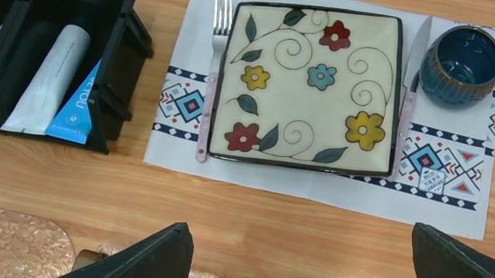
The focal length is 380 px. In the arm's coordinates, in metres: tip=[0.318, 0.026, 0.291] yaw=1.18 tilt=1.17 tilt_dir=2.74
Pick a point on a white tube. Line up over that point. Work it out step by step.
White tube: pixel (35, 110)
Where the gripper would land: (298, 276)
Error right in the picture: about -0.289 m
Error up in the picture: about 0.175 m
Picture right, in the arm's axes = (cos(yaw), sin(yaw)) = (cos(1.18), sin(1.18)) = (0.381, 0.925)
Picture up, in the arm's axes = (-sin(yaw), cos(yaw)) = (-0.925, 0.381)
Move = error right * picture right + error up * picture up = -0.289 * (0.381, 0.925) + 0.175 * (-0.925, 0.381) = (-0.272, -0.201) m
Target = tip + move = (0.318, 0.026) + (-0.272, -0.201) = (0.046, -0.175) m
Length of the move = sqrt((-0.272)^2 + (-0.201)^2) = 0.338 m
Already lined up (within 0.02 m)? 0.338 >= 0.02, so no
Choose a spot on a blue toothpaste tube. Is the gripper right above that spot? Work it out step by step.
Blue toothpaste tube: pixel (69, 128)
Where the gripper would land: (298, 276)
Error right in the picture: about -0.246 m
Error up in the picture: about 0.153 m
Picture right, in the arm's axes = (cos(yaw), sin(yaw)) = (cos(1.18), sin(1.18)) = (0.381, 0.925)
Picture up, in the arm's axes = (-sin(yaw), cos(yaw)) = (-0.925, 0.381)
Move = error right * picture right + error up * picture up = -0.246 * (0.381, 0.925) + 0.153 * (-0.925, 0.381) = (-0.235, -0.169) m
Target = tip + move = (0.318, 0.026) + (-0.235, -0.169) = (0.083, -0.143) m
Length of the move = sqrt((-0.235)^2 + (-0.169)^2) = 0.289 m
Lined up (within 0.02 m)? 0.289 >= 0.02, so no
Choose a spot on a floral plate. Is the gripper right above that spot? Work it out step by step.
Floral plate: pixel (308, 104)
Where the gripper would land: (298, 276)
Error right in the picture: about 0.013 m
Error up in the picture: about 0.199 m
Picture right, in the arm's axes = (cos(yaw), sin(yaw)) = (cos(1.18), sin(1.18)) = (0.381, 0.925)
Picture up, in the arm's axes = (-sin(yaw), cos(yaw)) = (-0.925, 0.381)
Move = error right * picture right + error up * picture up = 0.013 * (0.381, 0.925) + 0.199 * (-0.925, 0.381) = (-0.179, 0.088) m
Target = tip + move = (0.318, 0.026) + (-0.179, 0.088) = (0.139, 0.114) m
Length of the move = sqrt((-0.179)^2 + 0.088^2) = 0.199 m
Lined up (within 0.02 m)? 0.199 >= 0.02, so no
